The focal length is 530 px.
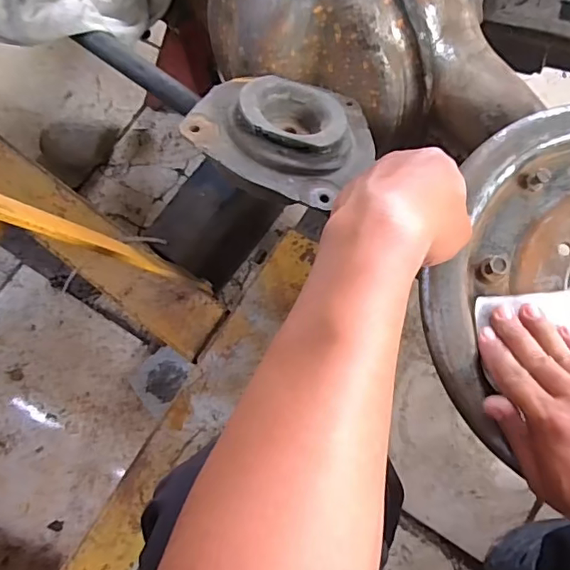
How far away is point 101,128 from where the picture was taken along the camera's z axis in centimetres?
80.7

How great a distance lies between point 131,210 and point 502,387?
0.647 m

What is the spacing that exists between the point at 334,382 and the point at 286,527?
6.0 cm

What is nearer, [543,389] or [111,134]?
[543,389]

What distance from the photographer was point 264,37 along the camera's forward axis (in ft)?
1.401

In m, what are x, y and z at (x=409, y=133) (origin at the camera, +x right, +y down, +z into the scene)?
(0.114, -0.135, 0.467)

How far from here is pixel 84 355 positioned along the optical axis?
77.5 cm

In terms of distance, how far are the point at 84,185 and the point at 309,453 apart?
749mm

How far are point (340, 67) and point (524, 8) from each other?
1.096 ft

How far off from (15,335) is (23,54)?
0.461 m

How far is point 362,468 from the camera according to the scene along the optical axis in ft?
0.709

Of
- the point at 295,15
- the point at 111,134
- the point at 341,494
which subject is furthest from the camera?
the point at 111,134

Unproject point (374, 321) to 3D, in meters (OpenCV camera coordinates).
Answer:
(0.042, 0.017, 0.237)

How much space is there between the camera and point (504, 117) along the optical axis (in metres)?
0.430

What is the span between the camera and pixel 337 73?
17.31 inches

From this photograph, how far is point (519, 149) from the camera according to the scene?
1.258 ft

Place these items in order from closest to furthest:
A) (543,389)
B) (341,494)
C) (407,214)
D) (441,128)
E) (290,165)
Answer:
(341,494) < (407,214) < (543,389) < (290,165) < (441,128)

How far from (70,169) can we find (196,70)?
262 mm

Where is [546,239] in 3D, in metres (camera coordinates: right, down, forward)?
(0.196, -0.033, 0.375)

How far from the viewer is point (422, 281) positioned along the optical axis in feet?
1.215

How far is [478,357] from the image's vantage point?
0.349 m

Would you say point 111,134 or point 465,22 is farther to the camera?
point 111,134

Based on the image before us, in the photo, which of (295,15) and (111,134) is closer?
(295,15)
